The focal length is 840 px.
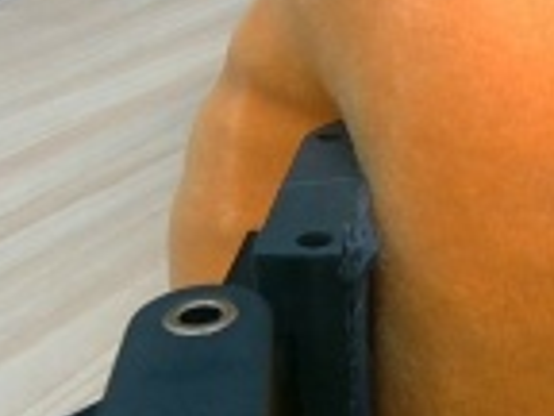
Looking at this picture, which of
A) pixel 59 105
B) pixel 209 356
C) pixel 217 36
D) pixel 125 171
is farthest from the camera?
pixel 217 36

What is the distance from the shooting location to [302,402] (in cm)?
8.3

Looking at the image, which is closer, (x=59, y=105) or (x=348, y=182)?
(x=348, y=182)

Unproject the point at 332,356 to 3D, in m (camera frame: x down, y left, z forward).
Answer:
(0.014, -0.005, 0.081)

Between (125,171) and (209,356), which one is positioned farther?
(125,171)

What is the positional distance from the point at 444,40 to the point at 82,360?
0.688 ft

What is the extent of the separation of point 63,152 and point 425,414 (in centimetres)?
29.3

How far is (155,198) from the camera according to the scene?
325mm

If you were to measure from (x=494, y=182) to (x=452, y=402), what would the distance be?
2.3 centimetres

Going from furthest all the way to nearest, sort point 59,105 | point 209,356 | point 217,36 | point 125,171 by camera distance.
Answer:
point 217,36 → point 59,105 → point 125,171 → point 209,356

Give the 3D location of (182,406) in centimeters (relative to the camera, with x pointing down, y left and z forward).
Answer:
(1.5, 0.7, 6.7)

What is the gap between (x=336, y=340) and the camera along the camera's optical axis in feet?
0.262

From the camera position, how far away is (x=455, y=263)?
3.17 inches

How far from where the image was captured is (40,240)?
314 millimetres

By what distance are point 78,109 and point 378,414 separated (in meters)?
0.312

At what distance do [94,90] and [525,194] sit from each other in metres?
0.335

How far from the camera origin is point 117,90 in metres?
0.390

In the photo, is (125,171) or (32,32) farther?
(32,32)

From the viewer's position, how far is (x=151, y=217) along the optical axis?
316mm

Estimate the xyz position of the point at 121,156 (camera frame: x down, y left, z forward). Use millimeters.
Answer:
(-20, 58, 349)

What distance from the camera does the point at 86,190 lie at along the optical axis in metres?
0.333

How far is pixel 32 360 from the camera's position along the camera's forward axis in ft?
0.886
